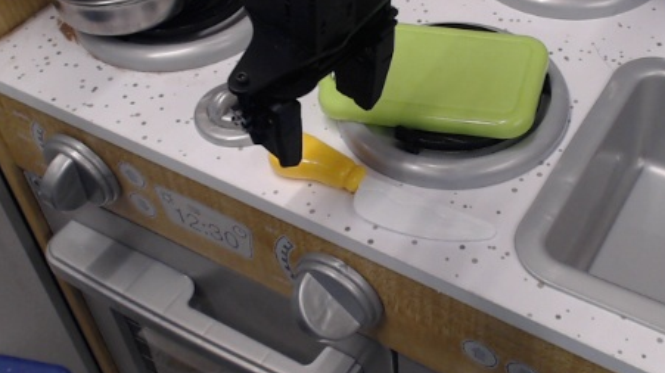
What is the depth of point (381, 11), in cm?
43.0
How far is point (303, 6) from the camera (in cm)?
37.4
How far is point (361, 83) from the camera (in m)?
0.46
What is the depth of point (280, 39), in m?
0.40
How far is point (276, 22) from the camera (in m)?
0.40
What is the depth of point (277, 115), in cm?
39.1
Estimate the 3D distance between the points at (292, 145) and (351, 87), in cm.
6.2
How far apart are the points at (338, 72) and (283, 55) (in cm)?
7.6
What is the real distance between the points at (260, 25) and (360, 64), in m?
0.06
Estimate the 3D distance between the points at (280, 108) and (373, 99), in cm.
7.7
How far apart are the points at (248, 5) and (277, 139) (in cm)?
6.2
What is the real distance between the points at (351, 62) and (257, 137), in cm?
6.1
